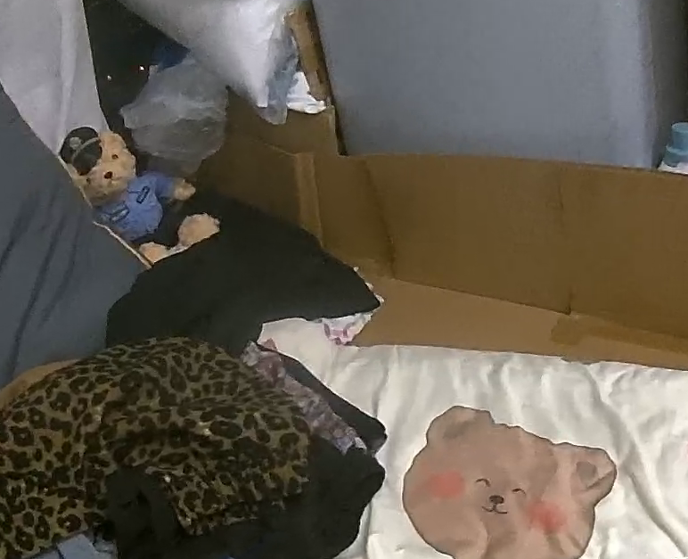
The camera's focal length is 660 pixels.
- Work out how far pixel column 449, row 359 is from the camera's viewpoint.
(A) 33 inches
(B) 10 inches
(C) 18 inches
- A
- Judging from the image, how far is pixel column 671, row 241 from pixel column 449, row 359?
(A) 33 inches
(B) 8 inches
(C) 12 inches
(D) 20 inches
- C
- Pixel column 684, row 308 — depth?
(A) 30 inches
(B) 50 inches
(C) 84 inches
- A
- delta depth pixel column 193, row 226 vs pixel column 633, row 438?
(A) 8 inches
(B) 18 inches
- B
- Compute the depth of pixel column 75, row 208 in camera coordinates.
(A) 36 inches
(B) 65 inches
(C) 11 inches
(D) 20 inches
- A
